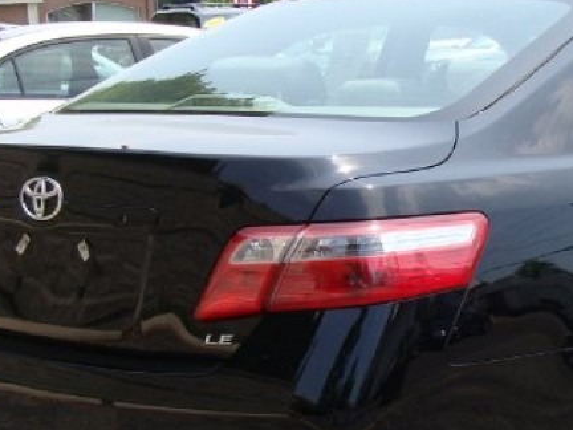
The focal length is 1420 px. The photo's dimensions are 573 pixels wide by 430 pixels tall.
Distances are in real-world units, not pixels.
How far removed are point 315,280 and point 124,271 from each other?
46cm

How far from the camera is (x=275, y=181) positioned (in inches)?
114

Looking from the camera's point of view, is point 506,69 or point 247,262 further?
point 506,69

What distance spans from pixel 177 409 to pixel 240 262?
12.7 inches

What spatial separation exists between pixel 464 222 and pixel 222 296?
1.75 ft

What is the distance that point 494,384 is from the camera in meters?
2.94

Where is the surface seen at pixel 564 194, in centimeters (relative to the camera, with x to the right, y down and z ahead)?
(63, -5, 319)

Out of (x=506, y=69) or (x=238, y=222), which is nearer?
(x=238, y=222)

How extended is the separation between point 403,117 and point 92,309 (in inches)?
33.4

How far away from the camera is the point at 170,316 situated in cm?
294

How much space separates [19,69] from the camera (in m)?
8.76

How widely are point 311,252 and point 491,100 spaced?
74cm

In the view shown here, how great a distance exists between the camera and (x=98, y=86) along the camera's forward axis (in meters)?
4.19

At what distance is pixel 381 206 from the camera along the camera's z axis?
2.87 m

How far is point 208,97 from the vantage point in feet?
12.2

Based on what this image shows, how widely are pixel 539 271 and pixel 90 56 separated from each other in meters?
6.40

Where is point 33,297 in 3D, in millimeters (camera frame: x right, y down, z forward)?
(-560, 185, 3193)

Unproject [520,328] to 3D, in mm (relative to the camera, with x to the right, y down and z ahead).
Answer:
(499, 242, 2986)

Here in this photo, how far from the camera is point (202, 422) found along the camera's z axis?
284 cm

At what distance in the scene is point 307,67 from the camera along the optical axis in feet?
12.5
